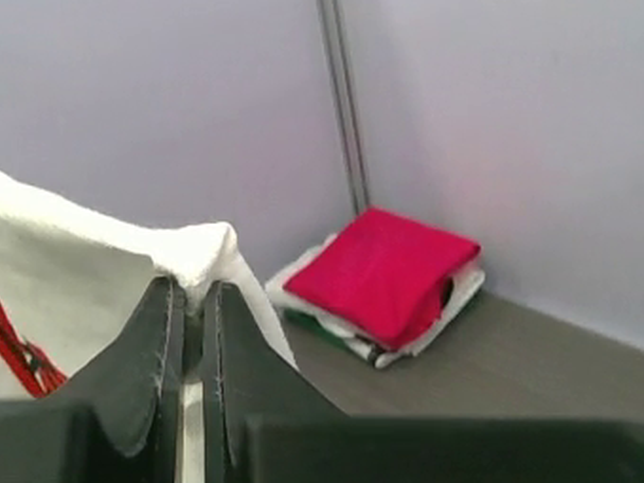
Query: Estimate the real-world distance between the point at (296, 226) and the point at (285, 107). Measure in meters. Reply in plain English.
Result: 0.21 m or so.
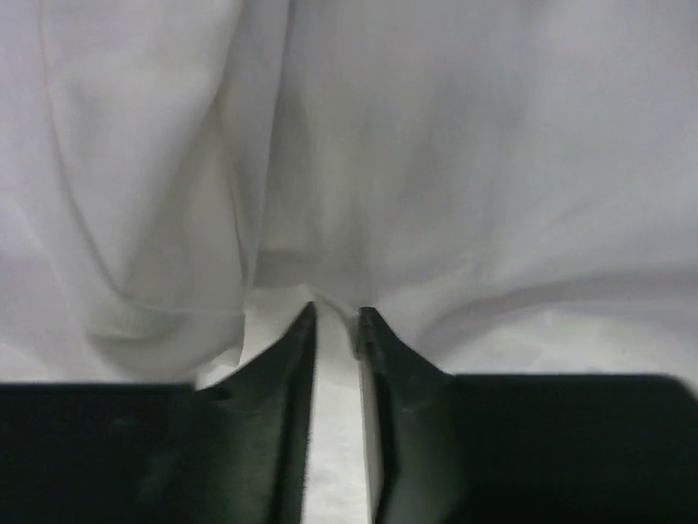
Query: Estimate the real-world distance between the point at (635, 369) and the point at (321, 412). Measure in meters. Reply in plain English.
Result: 0.13 m or so.
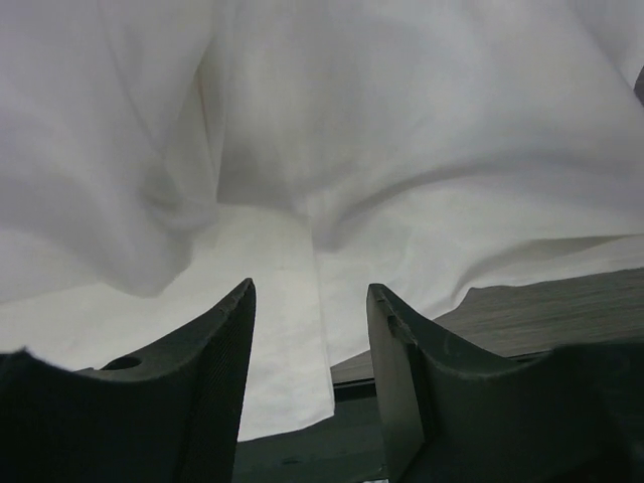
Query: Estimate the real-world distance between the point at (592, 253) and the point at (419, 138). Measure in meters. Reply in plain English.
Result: 0.16 m or so.
